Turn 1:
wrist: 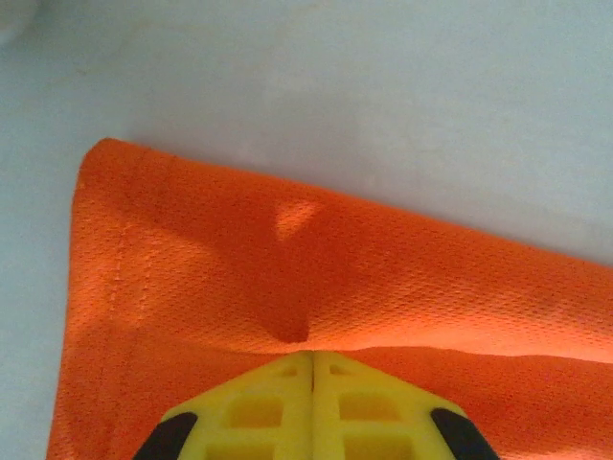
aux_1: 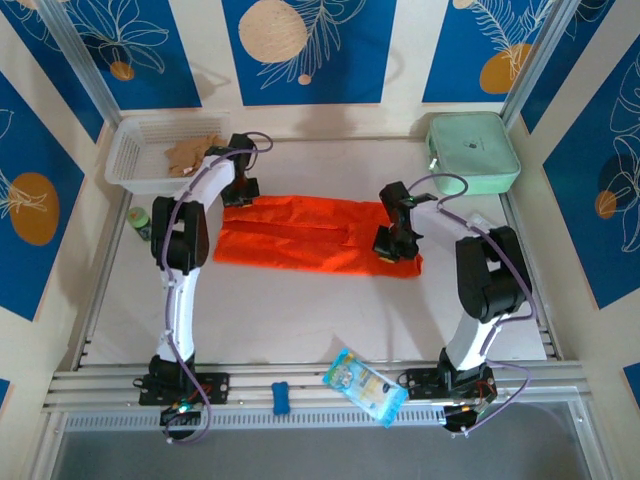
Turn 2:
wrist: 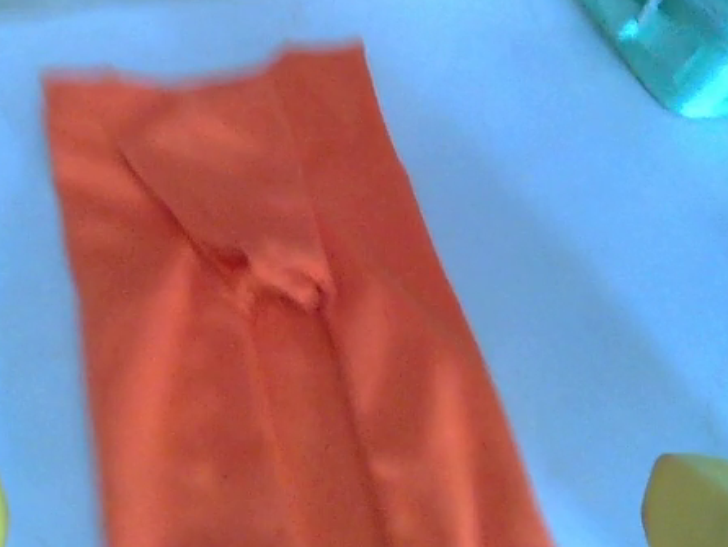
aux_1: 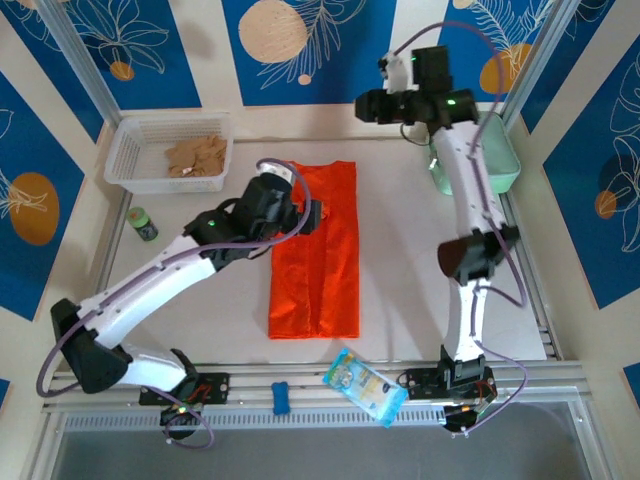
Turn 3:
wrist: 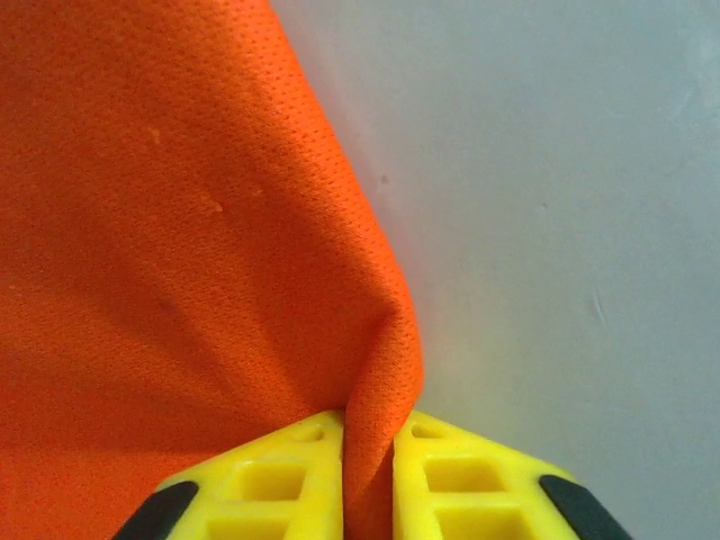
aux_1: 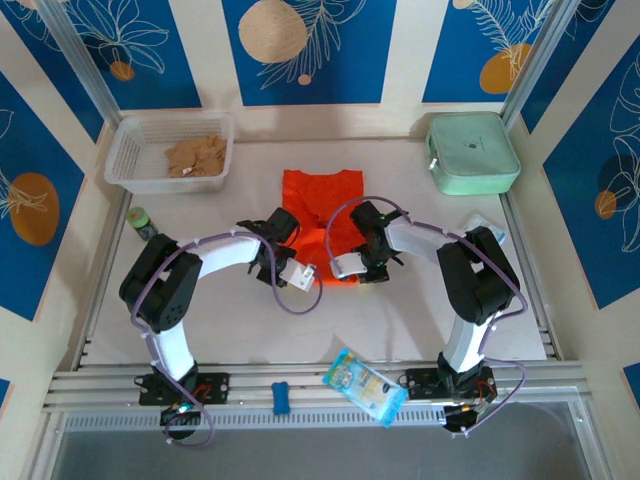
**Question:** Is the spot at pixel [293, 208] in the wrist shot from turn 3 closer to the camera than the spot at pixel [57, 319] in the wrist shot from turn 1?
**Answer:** yes

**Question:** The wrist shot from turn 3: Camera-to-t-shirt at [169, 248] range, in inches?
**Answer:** 3.2 inches

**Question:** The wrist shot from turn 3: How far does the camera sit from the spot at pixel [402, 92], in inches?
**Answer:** 2.9 inches

